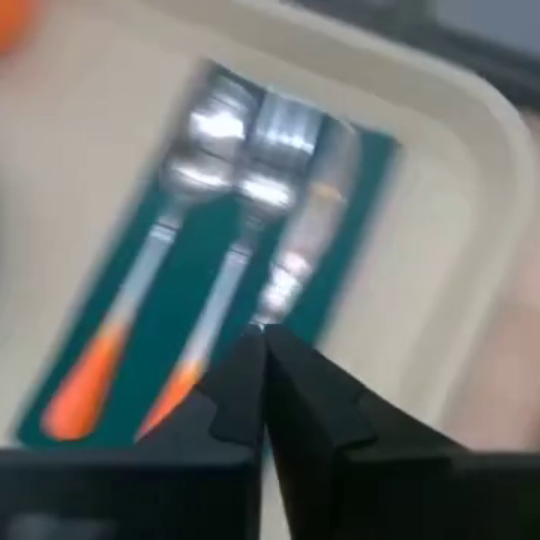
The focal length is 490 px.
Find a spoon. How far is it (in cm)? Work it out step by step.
Position in the image: (195, 179)
Edges: (66, 439), (242, 87)
Span in the image = sqrt((242 - 66)^2 + (439 - 87)^2) = 394 px
True span ≈ 19.8 cm
Depth = focal length * true span / span in the image = 490 * 19.8 / 394 = 24.6 cm
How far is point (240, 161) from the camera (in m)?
0.247
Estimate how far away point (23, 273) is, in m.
0.258
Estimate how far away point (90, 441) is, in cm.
22.6
